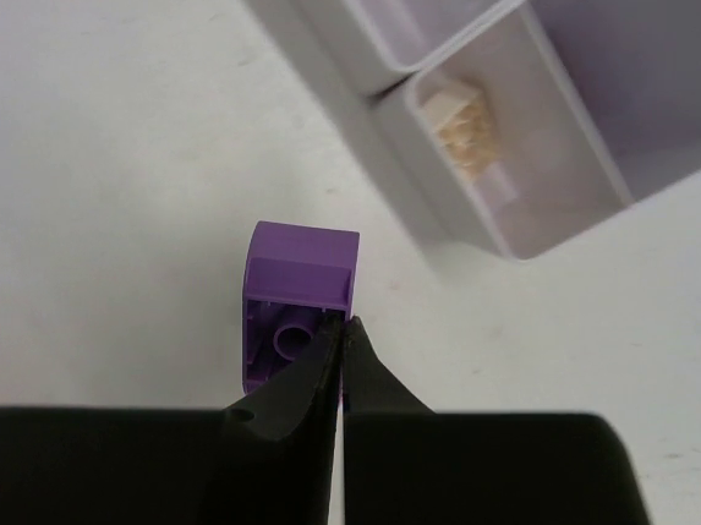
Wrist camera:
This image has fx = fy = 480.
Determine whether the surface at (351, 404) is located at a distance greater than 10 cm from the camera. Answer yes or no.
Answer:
no
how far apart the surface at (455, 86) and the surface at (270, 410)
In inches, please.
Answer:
They're about 7.9 in apart.
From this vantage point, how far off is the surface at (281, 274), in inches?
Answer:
That's 5.5 in.
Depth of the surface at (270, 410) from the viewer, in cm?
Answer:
The surface at (270, 410) sits about 7.8 cm away.
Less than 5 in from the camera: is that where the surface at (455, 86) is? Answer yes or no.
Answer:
no
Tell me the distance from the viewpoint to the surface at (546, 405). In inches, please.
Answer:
Approximately 12.0 in.
